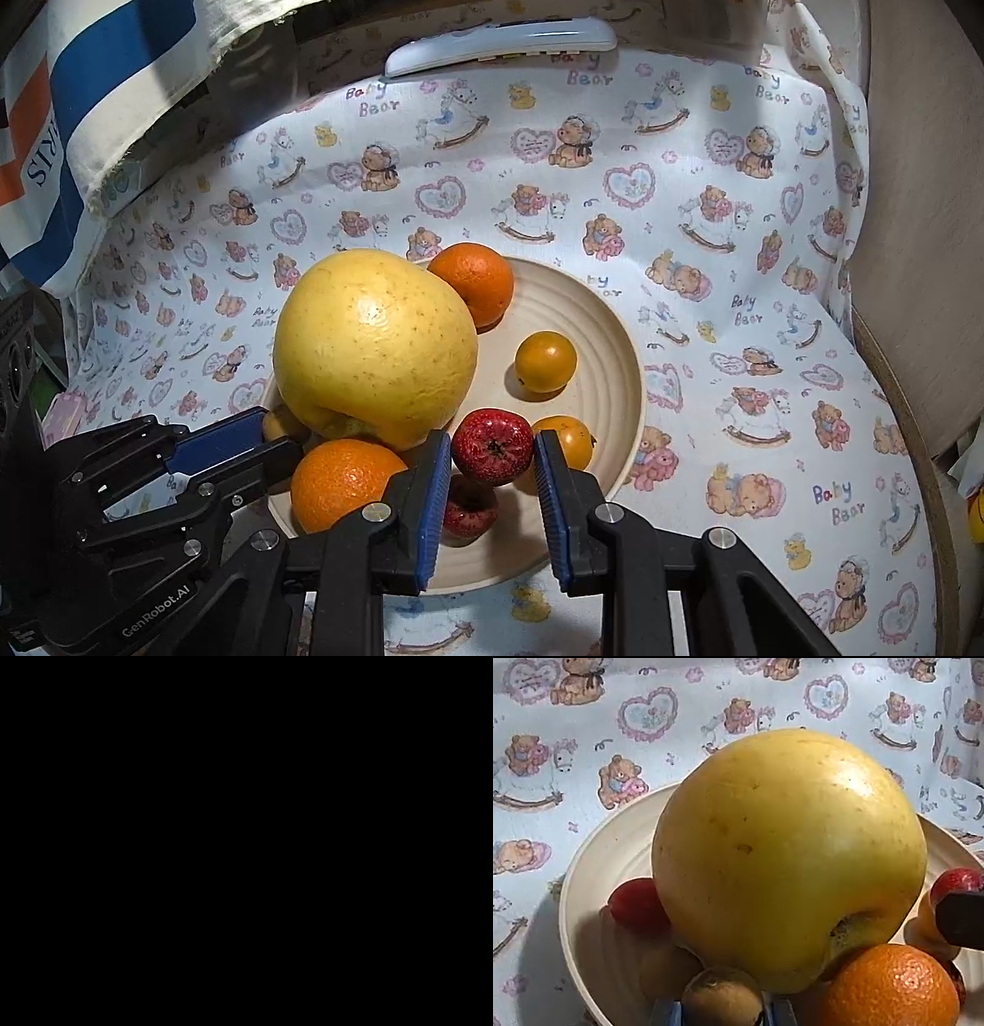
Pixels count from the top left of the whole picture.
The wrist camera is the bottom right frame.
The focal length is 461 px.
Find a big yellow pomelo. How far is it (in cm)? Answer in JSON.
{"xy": [786, 858], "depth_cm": 11.2}
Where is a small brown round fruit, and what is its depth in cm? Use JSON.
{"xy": [723, 1000], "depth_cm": 11.7}
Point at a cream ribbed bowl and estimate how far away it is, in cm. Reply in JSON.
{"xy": [599, 872], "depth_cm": 19.2}
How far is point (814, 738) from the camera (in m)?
0.13
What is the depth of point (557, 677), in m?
0.20
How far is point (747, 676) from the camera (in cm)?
25.8
